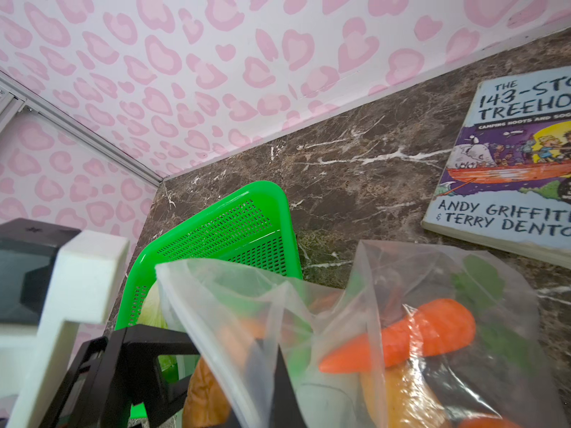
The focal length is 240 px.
The distance from the camera to the point at (129,172) is 764 millimetres.
Measured from the camera, the point at (395,189) is 355 millimetres away.
The distance separating the point at (186,178) and the point at (71,180) is roughly 319 millimetres.
The estimated depth of the point at (71,180) from the camera is 631 millimetres.
